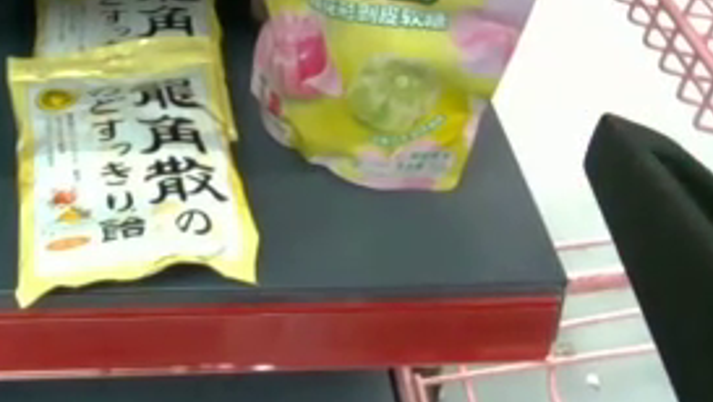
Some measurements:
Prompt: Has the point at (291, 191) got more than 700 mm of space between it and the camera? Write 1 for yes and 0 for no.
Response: 0

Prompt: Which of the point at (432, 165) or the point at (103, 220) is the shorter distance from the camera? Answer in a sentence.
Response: The point at (103, 220) sits closer.

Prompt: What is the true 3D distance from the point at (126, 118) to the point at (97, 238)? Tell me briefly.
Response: ~89 mm

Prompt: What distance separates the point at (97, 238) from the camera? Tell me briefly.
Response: About 429 mm from the camera.

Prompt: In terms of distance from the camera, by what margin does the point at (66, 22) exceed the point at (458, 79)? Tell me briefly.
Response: Close to 81 mm.

